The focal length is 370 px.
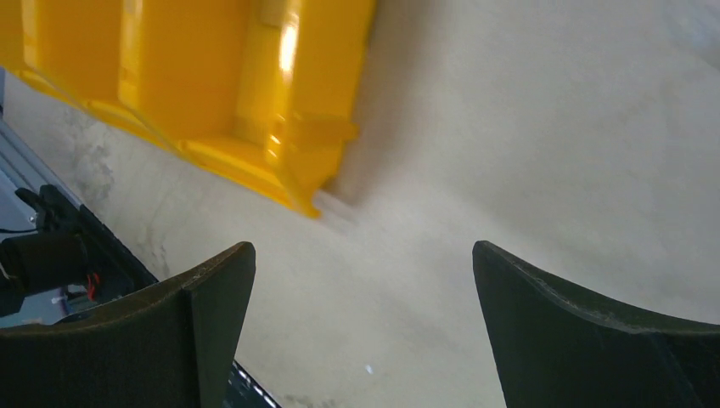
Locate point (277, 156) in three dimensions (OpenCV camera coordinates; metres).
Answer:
(-0.043, -0.026, 0.178)

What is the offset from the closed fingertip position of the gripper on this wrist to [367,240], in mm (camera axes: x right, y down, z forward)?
(2, 5, 98)

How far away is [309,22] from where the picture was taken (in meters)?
0.168

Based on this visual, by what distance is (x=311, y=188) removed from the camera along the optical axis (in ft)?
0.729

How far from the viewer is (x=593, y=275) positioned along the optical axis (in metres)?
0.187

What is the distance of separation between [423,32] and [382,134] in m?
0.062

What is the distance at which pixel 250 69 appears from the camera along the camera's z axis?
10.66 inches

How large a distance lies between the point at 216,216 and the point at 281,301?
93mm

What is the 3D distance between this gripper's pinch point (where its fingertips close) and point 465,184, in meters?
0.090

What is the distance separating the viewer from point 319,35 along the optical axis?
0.177 meters

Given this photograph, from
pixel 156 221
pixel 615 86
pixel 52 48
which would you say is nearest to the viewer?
pixel 615 86

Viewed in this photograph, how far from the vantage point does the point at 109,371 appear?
0.065 meters

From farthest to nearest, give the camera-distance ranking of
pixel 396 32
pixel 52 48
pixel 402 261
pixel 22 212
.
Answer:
pixel 22 212, pixel 52 48, pixel 402 261, pixel 396 32

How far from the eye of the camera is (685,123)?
0.161 m

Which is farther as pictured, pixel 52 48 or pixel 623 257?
pixel 52 48

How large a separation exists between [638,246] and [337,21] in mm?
186

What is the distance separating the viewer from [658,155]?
16.7cm

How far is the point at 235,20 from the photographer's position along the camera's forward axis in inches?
10.00

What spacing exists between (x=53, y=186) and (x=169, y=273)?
22.1 centimetres

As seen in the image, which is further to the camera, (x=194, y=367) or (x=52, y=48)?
(x=52, y=48)

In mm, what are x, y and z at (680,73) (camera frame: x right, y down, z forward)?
(137, -60, 159)

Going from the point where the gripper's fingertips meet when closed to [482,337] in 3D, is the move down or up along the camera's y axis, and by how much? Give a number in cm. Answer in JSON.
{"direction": "down", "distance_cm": 6.1}

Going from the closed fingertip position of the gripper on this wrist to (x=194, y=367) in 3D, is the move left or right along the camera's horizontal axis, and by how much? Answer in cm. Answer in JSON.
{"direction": "left", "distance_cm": 4.4}

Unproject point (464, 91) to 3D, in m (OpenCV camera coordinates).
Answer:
(0.054, -0.066, 0.203)

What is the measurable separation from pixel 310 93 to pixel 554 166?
12.9 centimetres

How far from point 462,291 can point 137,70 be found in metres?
0.231

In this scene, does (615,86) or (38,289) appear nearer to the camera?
(615,86)
